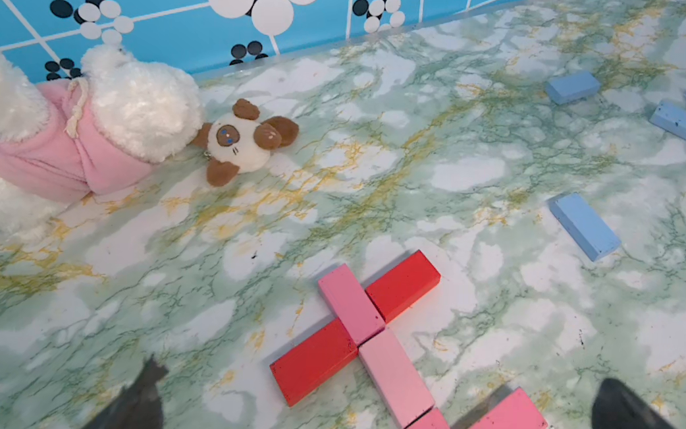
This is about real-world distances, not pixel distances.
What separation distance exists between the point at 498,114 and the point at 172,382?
41.8cm

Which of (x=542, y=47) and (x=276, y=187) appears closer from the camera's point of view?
(x=276, y=187)

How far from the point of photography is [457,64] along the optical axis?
56.6cm

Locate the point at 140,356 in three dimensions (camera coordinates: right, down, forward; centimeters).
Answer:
(-15.7, 10.1, 37.5)

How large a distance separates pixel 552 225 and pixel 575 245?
0.026 m

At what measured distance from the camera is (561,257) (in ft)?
1.340

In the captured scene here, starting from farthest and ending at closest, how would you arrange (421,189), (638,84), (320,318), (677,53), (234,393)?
1. (677,53)
2. (638,84)
3. (421,189)
4. (320,318)
5. (234,393)

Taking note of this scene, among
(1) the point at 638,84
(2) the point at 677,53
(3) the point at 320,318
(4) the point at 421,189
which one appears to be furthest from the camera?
(2) the point at 677,53

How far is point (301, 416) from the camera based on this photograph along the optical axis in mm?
348

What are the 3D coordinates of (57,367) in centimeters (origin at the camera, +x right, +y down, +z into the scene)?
(-21.7, 10.6, 37.2)

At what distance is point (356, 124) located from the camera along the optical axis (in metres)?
0.510

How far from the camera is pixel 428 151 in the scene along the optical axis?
0.486 meters

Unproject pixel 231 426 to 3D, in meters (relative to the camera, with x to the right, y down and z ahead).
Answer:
(-0.078, 0.139, 0.347)

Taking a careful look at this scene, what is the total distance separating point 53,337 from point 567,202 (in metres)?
0.464

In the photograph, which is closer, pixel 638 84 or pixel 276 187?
pixel 276 187

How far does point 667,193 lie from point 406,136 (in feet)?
0.910

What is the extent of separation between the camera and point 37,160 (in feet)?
1.178

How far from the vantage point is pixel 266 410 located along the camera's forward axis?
351 mm

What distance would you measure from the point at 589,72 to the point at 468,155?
21.1cm

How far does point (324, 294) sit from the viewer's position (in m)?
0.385

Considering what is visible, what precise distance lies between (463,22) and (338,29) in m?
0.186

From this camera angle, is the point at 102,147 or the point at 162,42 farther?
the point at 162,42

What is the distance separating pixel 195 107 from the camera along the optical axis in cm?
42.2
